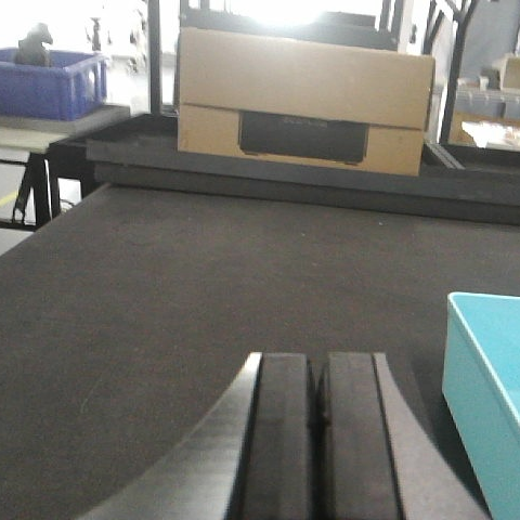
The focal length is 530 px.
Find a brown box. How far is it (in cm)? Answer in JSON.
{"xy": [341, 107], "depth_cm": 98.9}
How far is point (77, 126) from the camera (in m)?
1.559
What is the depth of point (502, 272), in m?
0.817
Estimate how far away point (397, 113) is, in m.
0.994
